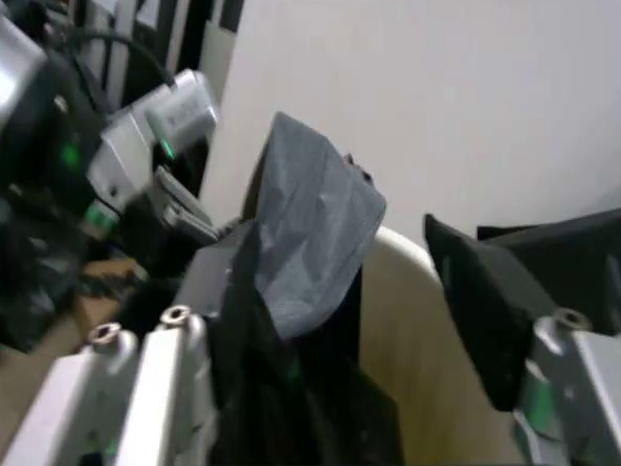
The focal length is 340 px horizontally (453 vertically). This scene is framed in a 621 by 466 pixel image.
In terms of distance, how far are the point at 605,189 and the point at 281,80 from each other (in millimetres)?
509

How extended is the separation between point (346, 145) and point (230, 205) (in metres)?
0.318

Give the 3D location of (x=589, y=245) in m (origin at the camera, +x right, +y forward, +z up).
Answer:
(0.267, 0.326, -0.009)

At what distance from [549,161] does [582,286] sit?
0.108 metres

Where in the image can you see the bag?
(310, 238)

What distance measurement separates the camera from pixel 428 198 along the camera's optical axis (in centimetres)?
46.2

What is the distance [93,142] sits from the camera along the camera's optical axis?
203mm

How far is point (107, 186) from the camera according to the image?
0.684ft

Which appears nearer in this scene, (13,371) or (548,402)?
(548,402)

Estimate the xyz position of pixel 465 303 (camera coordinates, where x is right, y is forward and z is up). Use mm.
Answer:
(51, 112, -17)

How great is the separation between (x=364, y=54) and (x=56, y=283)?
64.2 centimetres

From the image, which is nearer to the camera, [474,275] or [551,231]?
[474,275]

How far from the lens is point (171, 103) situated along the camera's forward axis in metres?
0.217

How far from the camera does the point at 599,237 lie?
323mm

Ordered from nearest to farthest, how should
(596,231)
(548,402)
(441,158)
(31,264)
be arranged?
1. (548,402)
2. (596,231)
3. (441,158)
4. (31,264)

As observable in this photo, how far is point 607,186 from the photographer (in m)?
0.342

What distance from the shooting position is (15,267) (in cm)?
60.0

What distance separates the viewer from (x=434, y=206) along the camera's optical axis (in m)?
0.458
